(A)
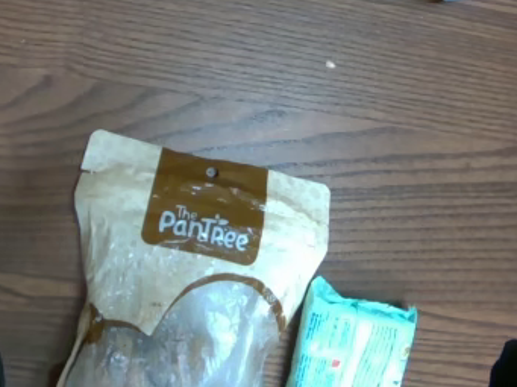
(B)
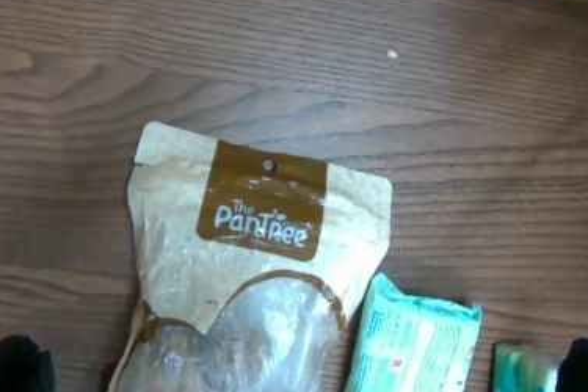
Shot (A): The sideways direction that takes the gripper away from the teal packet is left.
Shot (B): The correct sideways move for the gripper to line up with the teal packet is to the right.
